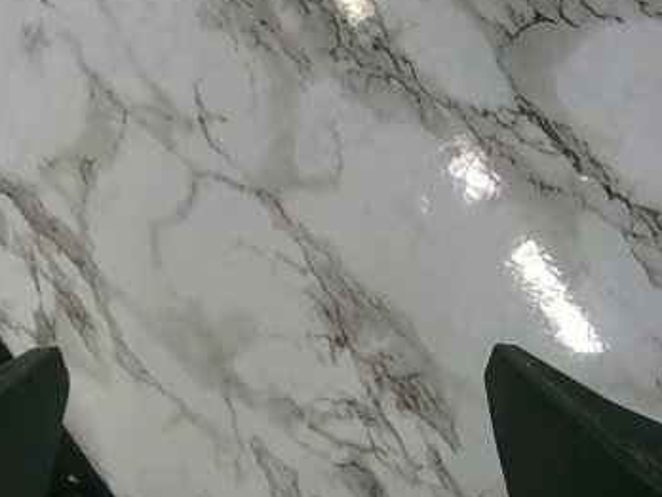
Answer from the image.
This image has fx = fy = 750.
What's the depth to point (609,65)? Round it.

24 cm.

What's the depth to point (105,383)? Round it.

38 cm.

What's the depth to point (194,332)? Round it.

35 cm.

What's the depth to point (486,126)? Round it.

26 cm.

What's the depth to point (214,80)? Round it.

30 cm.

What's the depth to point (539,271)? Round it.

27 cm.

